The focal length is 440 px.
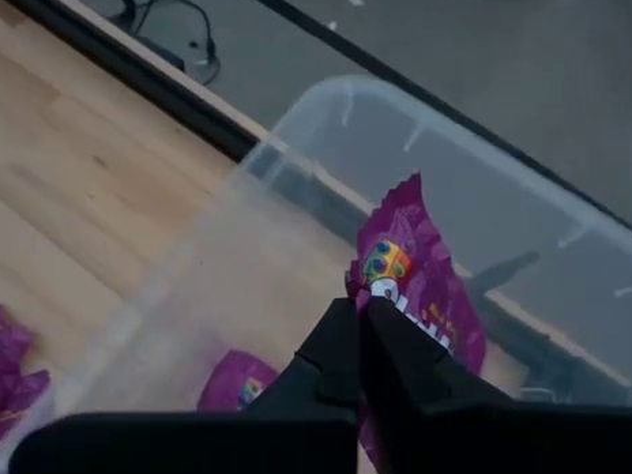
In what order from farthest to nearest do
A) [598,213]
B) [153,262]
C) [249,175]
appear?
1. [153,262]
2. [598,213]
3. [249,175]

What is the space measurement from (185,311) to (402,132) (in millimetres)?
183

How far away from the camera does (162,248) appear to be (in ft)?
1.016

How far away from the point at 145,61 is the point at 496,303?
32.8 centimetres

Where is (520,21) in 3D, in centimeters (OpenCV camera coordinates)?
(83.6, -88.1, 182.7)

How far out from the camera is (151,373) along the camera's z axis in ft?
0.906

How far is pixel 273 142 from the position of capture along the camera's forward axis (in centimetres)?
18.5

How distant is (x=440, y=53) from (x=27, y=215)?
1.655 m

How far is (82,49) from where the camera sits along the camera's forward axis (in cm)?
36.3

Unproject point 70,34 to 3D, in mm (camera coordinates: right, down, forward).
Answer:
(-202, -166, 360)

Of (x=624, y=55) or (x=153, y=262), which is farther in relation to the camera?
(x=624, y=55)

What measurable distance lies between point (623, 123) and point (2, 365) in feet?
6.665

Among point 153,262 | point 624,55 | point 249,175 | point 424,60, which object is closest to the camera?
point 249,175

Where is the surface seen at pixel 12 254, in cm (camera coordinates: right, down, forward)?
(-20.2, 1.1, 29.0)

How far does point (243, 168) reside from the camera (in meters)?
0.177

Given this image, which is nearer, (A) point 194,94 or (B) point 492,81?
(A) point 194,94

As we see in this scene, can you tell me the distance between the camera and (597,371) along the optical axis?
0.310 m

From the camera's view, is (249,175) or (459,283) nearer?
(459,283)

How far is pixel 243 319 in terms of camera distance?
30.0 cm

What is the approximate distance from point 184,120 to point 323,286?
0.171 m

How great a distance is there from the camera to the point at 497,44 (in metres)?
1.745

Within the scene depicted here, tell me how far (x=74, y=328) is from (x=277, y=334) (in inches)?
5.11

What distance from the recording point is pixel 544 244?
21.6cm
